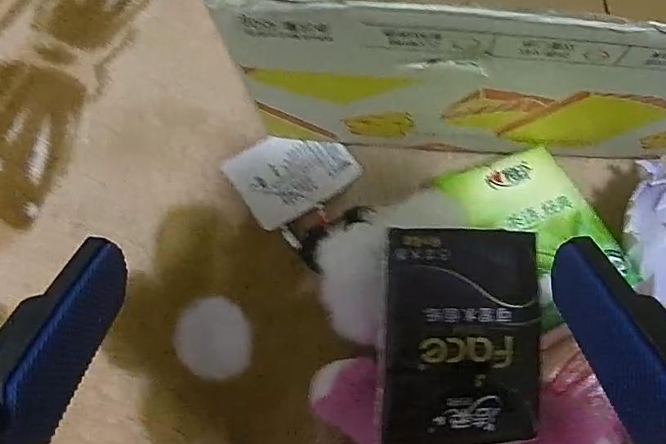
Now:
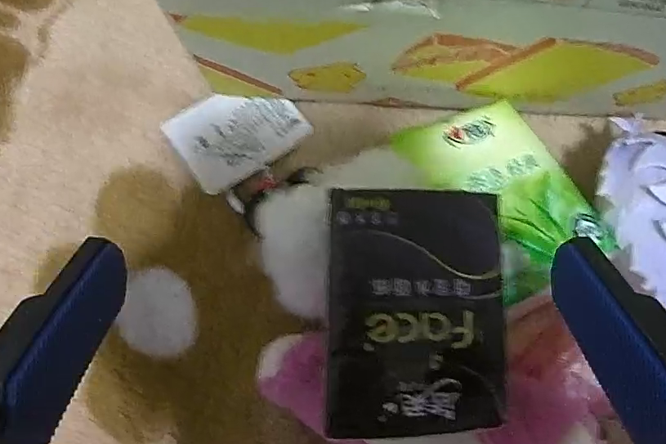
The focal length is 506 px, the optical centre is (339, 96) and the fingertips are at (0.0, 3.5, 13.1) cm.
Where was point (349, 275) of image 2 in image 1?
[405, 304]
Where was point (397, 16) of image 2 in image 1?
[449, 74]
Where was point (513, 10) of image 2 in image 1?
[552, 69]
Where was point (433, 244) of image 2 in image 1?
[479, 277]
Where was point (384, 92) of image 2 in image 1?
[431, 138]
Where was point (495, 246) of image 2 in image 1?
[533, 279]
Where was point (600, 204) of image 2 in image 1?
[626, 241]
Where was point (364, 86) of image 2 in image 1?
[413, 132]
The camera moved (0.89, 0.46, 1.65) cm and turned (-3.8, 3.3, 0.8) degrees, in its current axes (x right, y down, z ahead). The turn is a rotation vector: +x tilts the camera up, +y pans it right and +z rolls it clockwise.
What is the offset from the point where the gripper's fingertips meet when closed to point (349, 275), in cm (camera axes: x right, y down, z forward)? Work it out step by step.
Match in image 1: (405, 304)
Lens distortion: too large to triangulate
Estimated depth ≈ 11.6 cm
Right of the camera ≈ 0.2 cm
Down from the camera ≈ 4.3 cm
Offset = (right, down, depth) - fingertips = (0.2, 4.3, 11.6) - (0.0, 3.5, 13.1) = (0.2, 0.8, -1.5) cm
Between the fingers? yes
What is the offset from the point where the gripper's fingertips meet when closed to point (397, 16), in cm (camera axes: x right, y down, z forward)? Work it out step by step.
Match in image 1: (449, 74)
Lens distortion: small
Without the rotation = (449, 74) rotated by (3.8, -3.3, -0.8) degrees = (419, 39)
Parallax in y = 39 - 16 = 23 px
Pixels from centre = 39 - 96 = -57 px
Depth = (focal length * move down - pixels from centre * move ahead) / parallax = (506 * 0.46 - (-57) * 1.65) / 23 = (232.76 - (-94.05)) / 23 = 326.81 / 23 = 14.2 cm
Right of the camera = (x - centre x) * depth / focal length = (397 - 339) * 14.2 / 506 = 1.6 cm
Down from the camera = (y - centre y) * depth / focal length = (16 - 96) * 14.2 / 506 = -2.2 cm
Offset = (right, down, depth) - fingertips = (1.6, -2.2, 14.2) - (0.0, 3.5, 13.1) = (1.6, -5.7, 1.1) cm
Between the fingers? no
